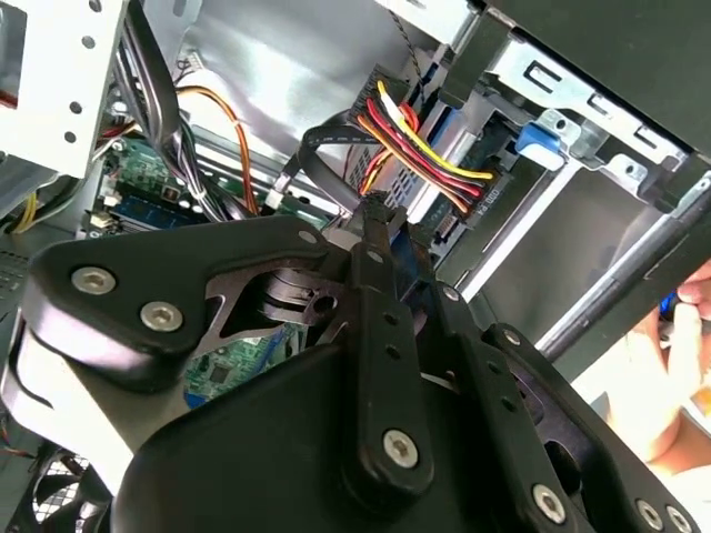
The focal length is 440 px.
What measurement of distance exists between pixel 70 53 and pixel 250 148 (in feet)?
0.605

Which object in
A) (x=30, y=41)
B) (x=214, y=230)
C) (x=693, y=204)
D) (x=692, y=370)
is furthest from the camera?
(x=692, y=370)

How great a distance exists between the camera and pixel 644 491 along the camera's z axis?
0.083 metres

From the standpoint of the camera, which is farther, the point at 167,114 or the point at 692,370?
the point at 692,370

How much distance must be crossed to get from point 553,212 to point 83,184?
30.1cm

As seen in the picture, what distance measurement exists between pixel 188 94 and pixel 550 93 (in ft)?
0.746

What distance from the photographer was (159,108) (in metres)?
0.170

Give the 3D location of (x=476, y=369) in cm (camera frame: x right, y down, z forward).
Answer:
(2.5, 2.2, 9.1)

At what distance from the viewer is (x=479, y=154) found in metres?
0.168

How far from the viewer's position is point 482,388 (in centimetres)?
8.6

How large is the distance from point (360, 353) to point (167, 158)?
0.181m

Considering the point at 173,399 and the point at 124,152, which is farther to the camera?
the point at 124,152

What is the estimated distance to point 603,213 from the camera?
0.212m

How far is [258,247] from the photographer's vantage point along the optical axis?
0.098 m

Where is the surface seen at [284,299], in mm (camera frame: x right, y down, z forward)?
(-17, 9, 109)

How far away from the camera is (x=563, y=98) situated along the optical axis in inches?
5.33

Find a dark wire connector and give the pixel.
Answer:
(373,210)

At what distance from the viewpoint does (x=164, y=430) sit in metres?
0.060
